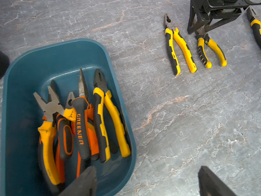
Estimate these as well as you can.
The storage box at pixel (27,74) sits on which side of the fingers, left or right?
Left
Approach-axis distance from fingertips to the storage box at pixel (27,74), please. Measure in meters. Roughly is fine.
About 0.16 m
